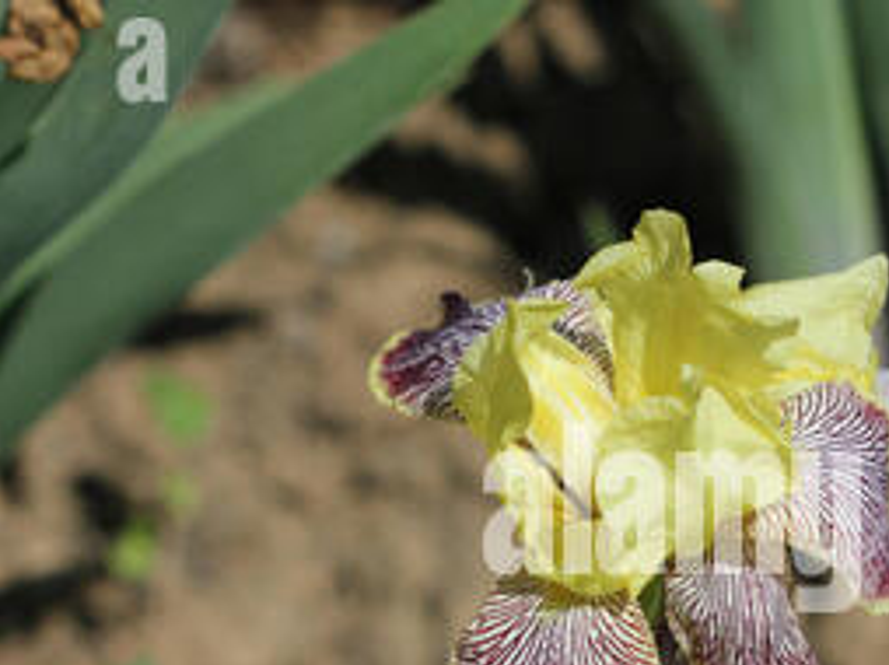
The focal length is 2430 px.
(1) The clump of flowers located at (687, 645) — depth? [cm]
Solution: about 47.3 cm
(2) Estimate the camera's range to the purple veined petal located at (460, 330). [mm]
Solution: about 512 mm
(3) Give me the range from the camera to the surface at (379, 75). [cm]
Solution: about 61.7 cm
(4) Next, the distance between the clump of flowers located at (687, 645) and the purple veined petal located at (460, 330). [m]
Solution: about 0.090 m
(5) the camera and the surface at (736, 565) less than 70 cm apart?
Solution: yes
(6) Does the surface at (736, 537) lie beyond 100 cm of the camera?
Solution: no
